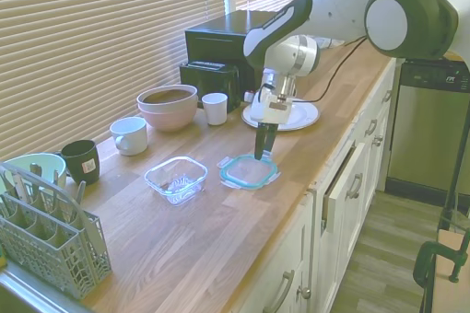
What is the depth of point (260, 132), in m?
0.933
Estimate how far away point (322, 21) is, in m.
0.650
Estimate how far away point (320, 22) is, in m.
0.653
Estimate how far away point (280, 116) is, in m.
0.984
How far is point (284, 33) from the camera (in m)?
0.715
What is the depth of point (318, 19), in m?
0.652
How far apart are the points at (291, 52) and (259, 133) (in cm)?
22.5
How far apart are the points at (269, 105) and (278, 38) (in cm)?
21.7
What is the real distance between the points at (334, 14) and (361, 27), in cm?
5.1
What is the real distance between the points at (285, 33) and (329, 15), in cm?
10.4
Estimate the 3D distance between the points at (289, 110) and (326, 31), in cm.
39.4
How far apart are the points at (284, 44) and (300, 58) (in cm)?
5.0
